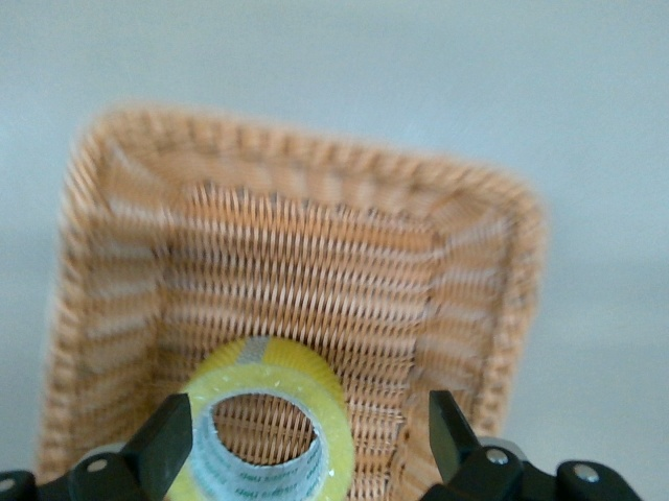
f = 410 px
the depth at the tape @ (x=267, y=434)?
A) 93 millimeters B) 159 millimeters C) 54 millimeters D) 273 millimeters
D
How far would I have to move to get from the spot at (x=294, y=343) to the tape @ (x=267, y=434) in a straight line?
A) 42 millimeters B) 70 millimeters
B
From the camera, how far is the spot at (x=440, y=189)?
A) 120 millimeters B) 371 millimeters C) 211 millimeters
C
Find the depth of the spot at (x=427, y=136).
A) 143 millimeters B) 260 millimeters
B
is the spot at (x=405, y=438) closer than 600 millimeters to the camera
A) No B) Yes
B
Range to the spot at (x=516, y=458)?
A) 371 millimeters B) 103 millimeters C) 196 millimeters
B
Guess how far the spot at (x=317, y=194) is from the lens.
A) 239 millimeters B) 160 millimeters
A
